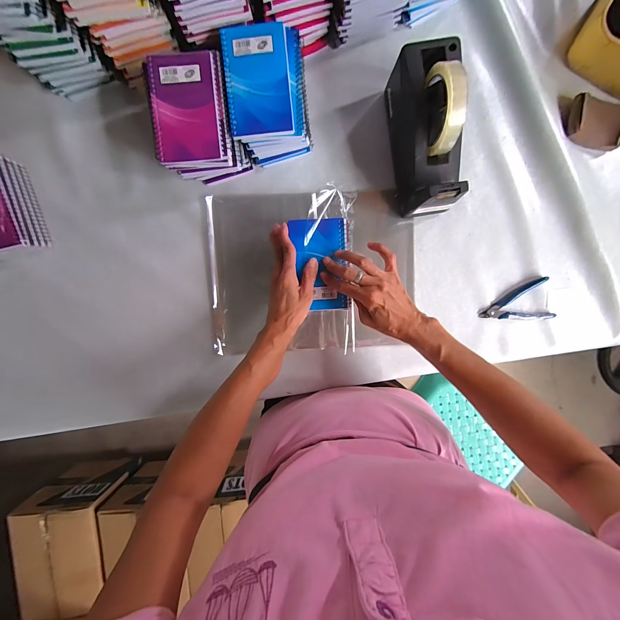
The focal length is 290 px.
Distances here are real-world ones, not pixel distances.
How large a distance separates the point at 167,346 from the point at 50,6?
1.470 feet

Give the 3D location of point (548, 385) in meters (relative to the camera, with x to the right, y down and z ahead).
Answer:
(1.185, 0.378, 1.444)

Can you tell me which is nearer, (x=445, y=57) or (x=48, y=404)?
(x=445, y=57)

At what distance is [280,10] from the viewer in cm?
39.2

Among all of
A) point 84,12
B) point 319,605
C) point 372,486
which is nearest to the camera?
point 319,605

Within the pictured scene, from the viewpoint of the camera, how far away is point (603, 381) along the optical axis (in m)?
1.426

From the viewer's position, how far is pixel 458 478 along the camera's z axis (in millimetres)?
207

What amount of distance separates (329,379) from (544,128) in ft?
1.757

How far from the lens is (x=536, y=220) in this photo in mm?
481

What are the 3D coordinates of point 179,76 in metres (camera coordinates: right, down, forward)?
(-0.169, -0.301, 0.375)

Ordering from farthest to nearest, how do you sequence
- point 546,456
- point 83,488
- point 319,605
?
point 83,488 → point 546,456 → point 319,605

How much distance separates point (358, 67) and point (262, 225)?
298 mm

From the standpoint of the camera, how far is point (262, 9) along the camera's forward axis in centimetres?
39.1

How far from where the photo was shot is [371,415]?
0.369 meters

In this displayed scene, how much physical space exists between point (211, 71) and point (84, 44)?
0.617 ft

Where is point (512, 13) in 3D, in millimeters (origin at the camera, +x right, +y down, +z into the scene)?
(317, -463, 454)

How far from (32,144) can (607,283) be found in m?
0.966

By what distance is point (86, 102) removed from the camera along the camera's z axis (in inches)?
18.25

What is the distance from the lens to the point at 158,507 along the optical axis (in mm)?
278

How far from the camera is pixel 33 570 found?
100.1 cm

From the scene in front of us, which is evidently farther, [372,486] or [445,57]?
[445,57]

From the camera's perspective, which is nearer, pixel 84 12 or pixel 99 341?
pixel 84 12

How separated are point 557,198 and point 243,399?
0.582 metres
